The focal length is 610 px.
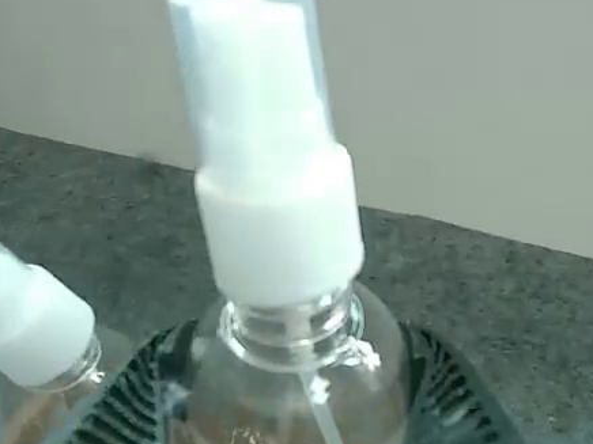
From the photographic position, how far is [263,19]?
84 millimetres

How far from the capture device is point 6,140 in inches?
15.17

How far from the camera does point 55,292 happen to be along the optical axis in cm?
13.4

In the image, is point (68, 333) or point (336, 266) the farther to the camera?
point (68, 333)

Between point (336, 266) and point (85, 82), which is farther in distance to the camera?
point (85, 82)

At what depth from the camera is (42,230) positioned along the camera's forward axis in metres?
0.327

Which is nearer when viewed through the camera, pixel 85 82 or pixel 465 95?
pixel 465 95

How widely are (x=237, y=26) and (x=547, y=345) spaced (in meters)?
0.236

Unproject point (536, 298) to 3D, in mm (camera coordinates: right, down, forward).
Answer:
(114, 36, 289)

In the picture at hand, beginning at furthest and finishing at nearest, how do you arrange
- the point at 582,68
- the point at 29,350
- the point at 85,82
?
1. the point at 85,82
2. the point at 582,68
3. the point at 29,350

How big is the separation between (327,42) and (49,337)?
0.647 ft

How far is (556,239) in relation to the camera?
309mm

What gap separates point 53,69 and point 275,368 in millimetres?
305

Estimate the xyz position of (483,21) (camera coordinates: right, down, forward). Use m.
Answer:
(0.078, -0.083, 0.252)

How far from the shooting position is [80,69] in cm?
34.6

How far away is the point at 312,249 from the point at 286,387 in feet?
0.079

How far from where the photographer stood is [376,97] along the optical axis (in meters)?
0.293

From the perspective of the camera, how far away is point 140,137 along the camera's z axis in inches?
14.29

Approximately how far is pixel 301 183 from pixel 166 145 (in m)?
0.283

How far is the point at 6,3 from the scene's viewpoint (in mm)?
333

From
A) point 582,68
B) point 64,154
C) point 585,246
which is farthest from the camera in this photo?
point 64,154

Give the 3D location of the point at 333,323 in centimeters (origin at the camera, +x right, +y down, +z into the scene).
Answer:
(0.6, 1.7, 10.0)

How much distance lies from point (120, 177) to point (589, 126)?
25.0 cm
